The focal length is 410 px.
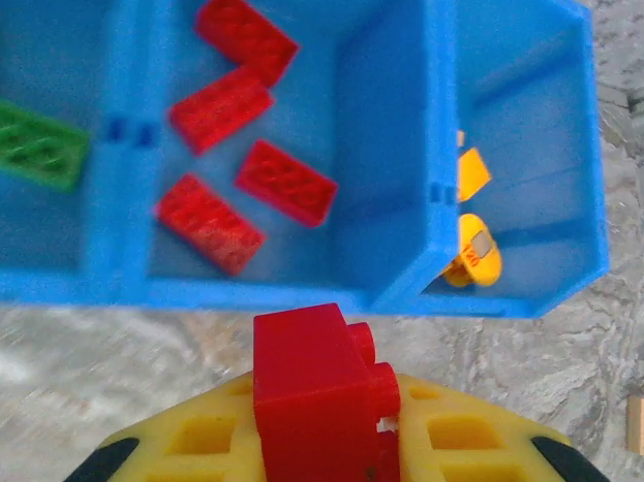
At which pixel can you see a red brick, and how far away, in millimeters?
[319, 394], 64 millimeters

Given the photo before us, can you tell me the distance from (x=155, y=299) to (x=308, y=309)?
0.136 m

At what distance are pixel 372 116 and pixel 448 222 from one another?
95 mm

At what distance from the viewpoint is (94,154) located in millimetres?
144

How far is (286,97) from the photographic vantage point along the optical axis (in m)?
0.304

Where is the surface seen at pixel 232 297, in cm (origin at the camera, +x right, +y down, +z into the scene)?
(-4.8, 3.0, 21.7)

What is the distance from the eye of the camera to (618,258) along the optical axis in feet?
1.584

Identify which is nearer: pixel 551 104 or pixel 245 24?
pixel 245 24

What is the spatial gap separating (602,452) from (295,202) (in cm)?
43.1

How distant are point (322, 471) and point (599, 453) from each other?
19.65 inches

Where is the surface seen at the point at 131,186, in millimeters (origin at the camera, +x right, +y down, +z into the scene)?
(-70, -20, 148)

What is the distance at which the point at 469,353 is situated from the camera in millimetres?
359

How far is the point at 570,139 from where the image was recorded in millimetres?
298

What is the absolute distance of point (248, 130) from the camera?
28.7 cm

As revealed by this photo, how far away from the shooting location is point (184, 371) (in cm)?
25.4

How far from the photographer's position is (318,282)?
0.973 feet

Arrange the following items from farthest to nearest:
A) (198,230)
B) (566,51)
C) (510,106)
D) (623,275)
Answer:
(623,275), (510,106), (566,51), (198,230)

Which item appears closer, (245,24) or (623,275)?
(245,24)
